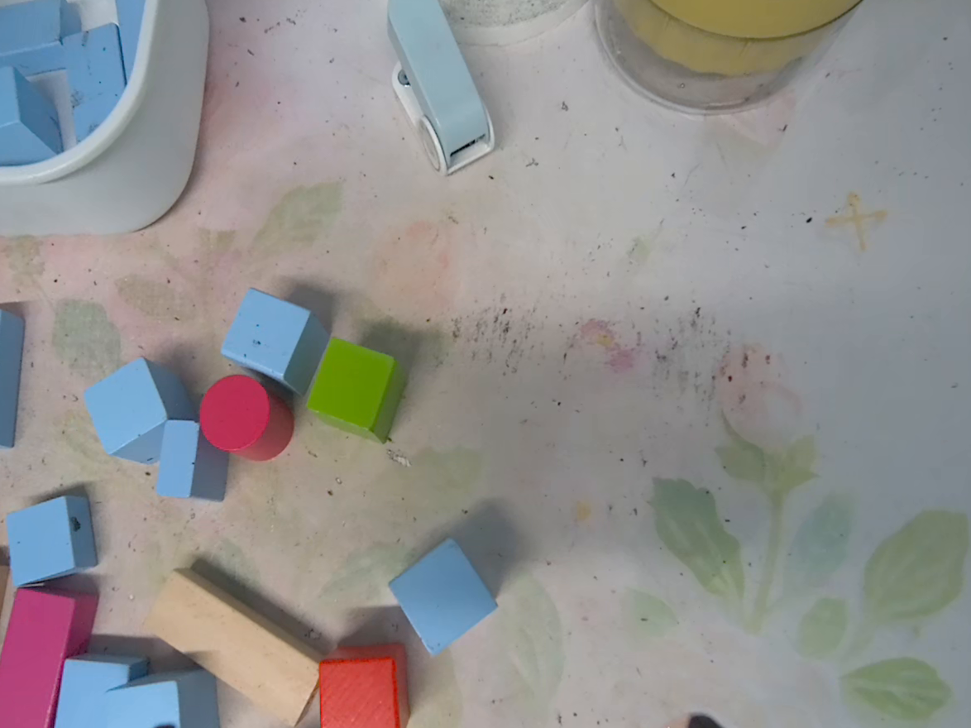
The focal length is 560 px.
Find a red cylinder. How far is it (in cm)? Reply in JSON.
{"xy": [249, 422], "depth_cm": 22.8}
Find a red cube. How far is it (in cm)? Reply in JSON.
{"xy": [359, 673], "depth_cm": 20.7}
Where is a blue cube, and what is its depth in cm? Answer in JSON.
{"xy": [442, 595], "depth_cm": 20.9}
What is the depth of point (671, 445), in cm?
24.1
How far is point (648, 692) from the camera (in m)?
0.225
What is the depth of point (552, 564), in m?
0.237
